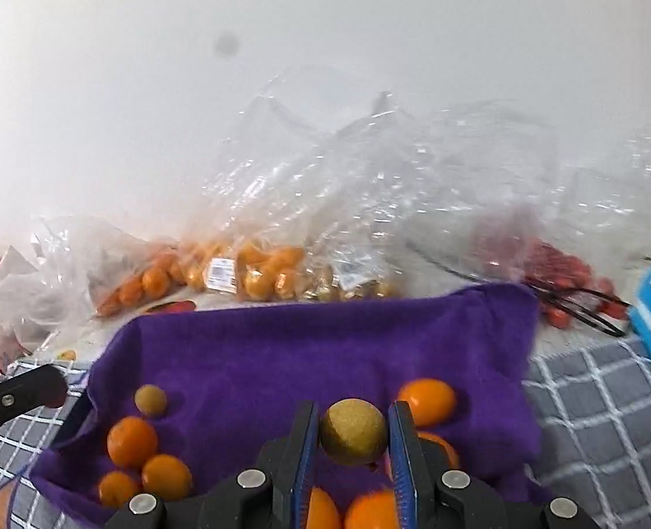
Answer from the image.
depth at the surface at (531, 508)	57mm
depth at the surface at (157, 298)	449mm
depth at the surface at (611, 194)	300mm
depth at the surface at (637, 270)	307mm
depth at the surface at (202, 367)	303mm
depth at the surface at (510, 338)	254mm
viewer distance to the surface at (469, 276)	315mm
